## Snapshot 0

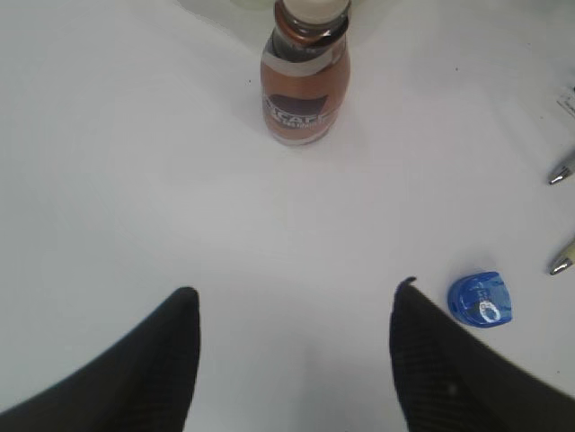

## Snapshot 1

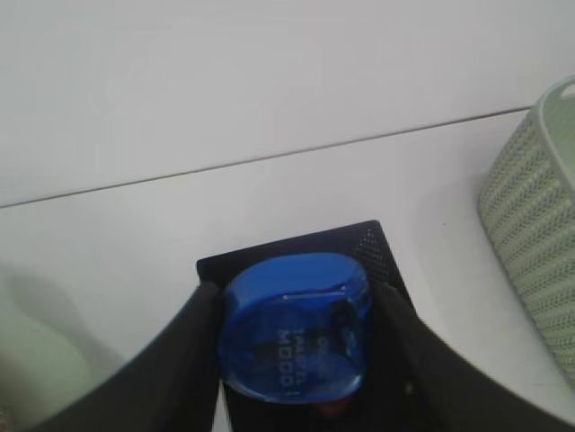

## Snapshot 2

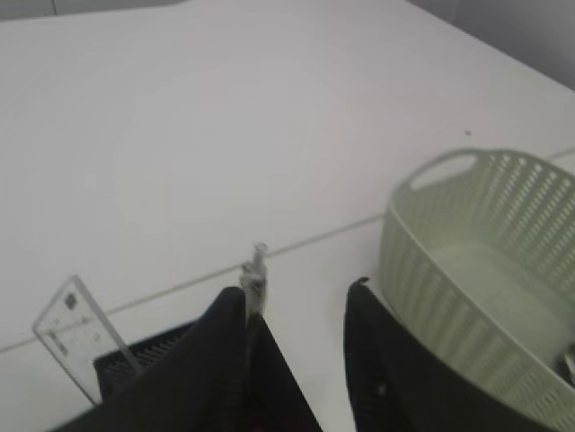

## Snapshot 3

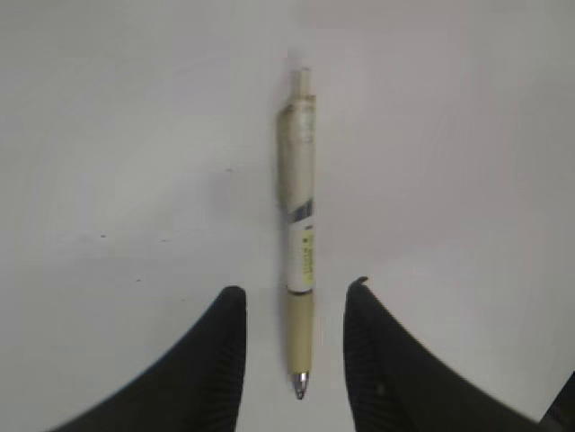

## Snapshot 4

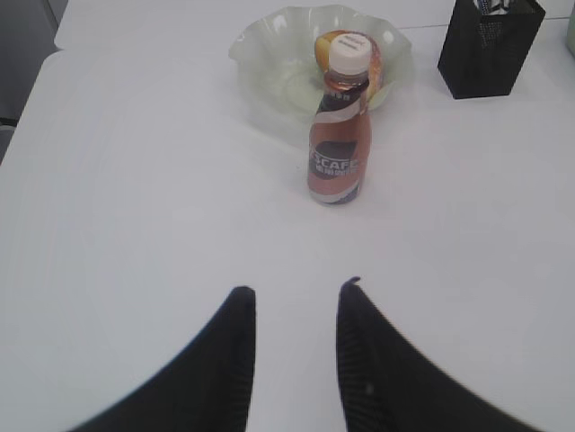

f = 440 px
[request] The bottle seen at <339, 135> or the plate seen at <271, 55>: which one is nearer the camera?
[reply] The bottle
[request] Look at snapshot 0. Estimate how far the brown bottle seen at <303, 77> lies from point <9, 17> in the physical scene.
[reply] 27.3 cm
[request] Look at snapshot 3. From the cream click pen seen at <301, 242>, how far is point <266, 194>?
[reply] 2.5 cm
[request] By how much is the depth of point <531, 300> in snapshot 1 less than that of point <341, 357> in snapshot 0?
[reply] 5.8 cm
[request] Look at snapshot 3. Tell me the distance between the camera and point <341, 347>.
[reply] 20.6 cm
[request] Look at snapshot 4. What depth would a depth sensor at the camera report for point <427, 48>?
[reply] 62.6 cm
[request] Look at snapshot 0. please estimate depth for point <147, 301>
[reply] 32.4 cm
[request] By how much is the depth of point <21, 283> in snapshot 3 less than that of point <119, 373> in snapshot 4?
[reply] 16.3 cm
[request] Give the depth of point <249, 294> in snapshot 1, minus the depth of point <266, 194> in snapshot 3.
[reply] -8.3 cm
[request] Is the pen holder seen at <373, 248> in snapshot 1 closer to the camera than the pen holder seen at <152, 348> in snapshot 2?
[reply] Yes
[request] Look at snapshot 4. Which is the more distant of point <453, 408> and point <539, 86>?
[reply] Point <539, 86>
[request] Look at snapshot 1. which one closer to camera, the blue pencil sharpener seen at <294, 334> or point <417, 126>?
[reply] The blue pencil sharpener seen at <294, 334>
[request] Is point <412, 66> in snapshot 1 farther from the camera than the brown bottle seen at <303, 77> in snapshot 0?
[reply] Yes
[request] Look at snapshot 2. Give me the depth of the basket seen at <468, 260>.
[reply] 37.7 cm
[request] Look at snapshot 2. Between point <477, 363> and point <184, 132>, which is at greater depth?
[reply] Point <184, 132>
